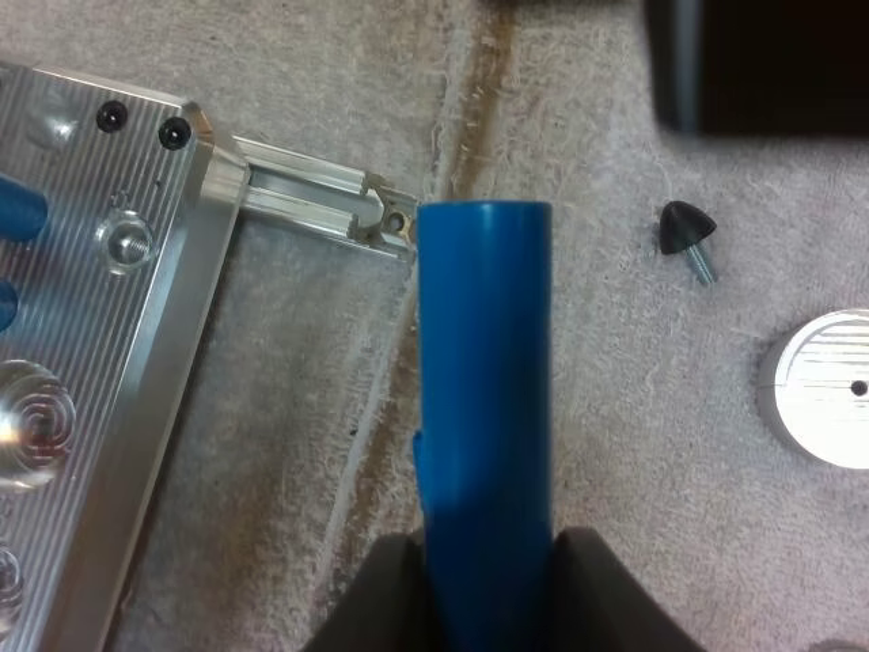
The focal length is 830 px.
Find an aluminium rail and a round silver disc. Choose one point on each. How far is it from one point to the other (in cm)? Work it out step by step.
Aluminium rail: at (319, 197), depth ≈ 29.0 cm
Round silver disc: at (822, 409), depth ≈ 25.8 cm
Offset across the image ≈ 17.6 cm
Depth offset = 29.0 − 25.8 = 3.2 cm
Straight-line distance = √(offset across the image² + depth offset²) = √(17.6² + 3.2²) = 17.9 cm
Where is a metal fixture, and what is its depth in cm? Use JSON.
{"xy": [95, 341], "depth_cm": 25.8}
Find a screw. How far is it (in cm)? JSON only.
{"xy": [686, 235], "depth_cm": 28.0}
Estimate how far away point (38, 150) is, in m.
0.265
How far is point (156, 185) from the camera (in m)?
0.259
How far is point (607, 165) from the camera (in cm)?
30.0
